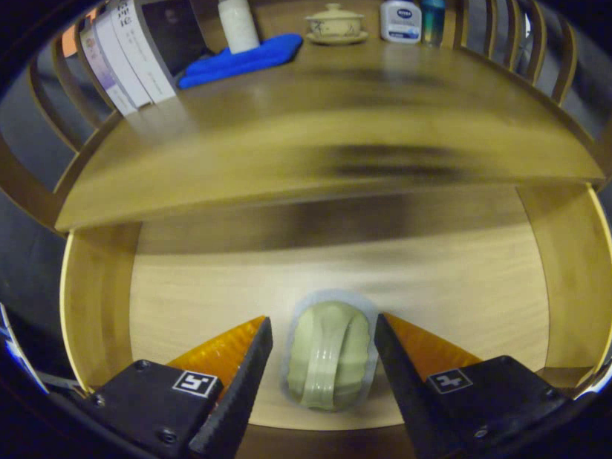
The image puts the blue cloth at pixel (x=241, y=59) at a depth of 0.20 metres.
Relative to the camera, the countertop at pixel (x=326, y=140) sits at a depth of 0.12 metres.
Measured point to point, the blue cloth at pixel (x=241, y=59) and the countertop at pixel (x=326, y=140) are 0.21 metres apart.
